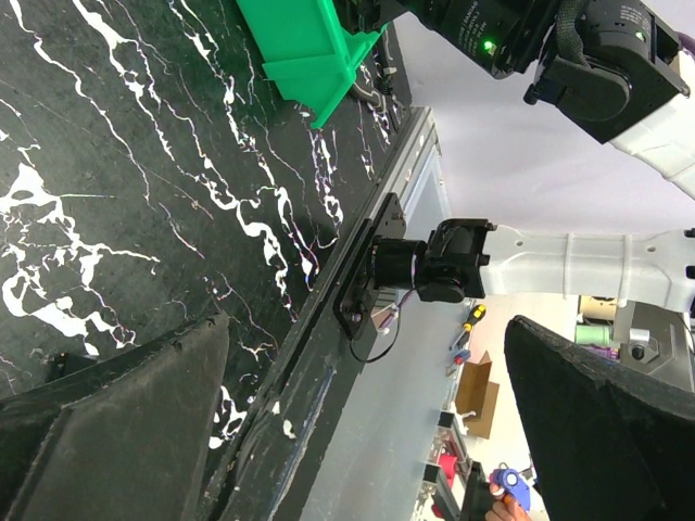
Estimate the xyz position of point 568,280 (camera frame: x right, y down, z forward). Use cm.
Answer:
(22.1, 2.0, 45.7)

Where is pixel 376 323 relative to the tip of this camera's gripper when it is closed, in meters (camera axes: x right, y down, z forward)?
(0.033, 0.064, 0.463)

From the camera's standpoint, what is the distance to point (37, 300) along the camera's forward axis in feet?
0.806

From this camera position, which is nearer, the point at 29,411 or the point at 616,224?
the point at 29,411

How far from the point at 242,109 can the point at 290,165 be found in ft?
0.246

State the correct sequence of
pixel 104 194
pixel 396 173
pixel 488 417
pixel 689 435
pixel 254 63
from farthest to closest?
pixel 488 417 > pixel 396 173 > pixel 254 63 > pixel 104 194 > pixel 689 435

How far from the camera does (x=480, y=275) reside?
491 mm

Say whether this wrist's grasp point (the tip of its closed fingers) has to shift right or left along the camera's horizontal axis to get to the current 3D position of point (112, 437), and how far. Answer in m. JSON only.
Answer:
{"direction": "left", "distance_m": 0.048}

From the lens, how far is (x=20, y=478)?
64 mm

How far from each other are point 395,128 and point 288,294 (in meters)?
0.310

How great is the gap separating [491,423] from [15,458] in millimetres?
2620

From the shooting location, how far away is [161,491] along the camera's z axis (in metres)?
0.105

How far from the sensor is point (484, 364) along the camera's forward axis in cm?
241.2

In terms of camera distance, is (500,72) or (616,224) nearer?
(500,72)

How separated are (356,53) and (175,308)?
9.67 inches

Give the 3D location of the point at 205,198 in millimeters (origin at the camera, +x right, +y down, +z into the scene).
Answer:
(-101, -45, 342)

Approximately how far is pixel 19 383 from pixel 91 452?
0.670ft

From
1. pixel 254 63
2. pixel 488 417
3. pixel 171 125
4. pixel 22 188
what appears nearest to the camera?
pixel 22 188

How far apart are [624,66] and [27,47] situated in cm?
32.2

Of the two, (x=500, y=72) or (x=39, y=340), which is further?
(x=500, y=72)

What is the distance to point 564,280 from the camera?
460 millimetres

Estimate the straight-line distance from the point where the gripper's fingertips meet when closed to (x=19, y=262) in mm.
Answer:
190

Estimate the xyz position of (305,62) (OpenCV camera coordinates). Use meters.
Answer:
(-0.032, -0.155, 0.369)

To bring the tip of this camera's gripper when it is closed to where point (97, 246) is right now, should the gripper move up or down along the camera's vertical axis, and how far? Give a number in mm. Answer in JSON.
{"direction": "up", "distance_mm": 27}

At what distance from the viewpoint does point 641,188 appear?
696 mm

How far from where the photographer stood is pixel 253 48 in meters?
0.376

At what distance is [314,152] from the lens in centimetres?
46.5
